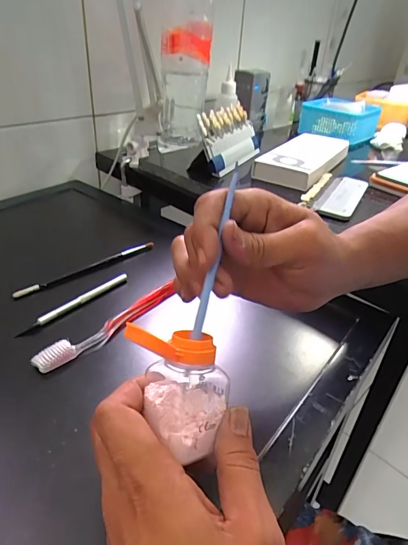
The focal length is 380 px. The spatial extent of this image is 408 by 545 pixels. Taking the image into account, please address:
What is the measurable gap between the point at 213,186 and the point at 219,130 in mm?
87

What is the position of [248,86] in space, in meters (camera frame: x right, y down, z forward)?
(0.088, -0.367, 0.756)

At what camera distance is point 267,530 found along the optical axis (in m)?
0.181

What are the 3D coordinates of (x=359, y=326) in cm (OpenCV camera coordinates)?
(17.1, 5.9, 42.0)

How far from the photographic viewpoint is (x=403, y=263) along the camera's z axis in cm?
34.7

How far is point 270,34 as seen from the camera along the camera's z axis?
3.164 ft

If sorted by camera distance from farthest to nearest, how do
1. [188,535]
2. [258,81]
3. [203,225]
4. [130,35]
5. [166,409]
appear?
[258,81]
[130,35]
[203,225]
[166,409]
[188,535]

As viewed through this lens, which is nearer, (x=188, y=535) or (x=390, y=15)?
(x=188, y=535)

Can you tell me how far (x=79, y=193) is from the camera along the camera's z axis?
0.669 m

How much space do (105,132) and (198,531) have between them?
0.764 m

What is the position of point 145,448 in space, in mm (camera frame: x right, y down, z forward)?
(-30, 90, 196)

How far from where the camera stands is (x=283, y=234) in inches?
10.22

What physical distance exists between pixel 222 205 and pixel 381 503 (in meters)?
1.197

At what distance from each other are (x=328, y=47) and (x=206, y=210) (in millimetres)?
1080

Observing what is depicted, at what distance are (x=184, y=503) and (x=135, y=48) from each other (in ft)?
2.468

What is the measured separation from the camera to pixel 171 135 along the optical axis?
734 millimetres

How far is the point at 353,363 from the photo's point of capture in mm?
372

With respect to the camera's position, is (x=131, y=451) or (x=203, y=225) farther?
(x=203, y=225)

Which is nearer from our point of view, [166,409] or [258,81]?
[166,409]

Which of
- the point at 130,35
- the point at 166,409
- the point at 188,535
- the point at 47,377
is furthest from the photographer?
the point at 130,35

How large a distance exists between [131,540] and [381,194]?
0.548m

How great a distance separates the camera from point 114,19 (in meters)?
0.546

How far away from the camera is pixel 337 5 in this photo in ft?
3.361
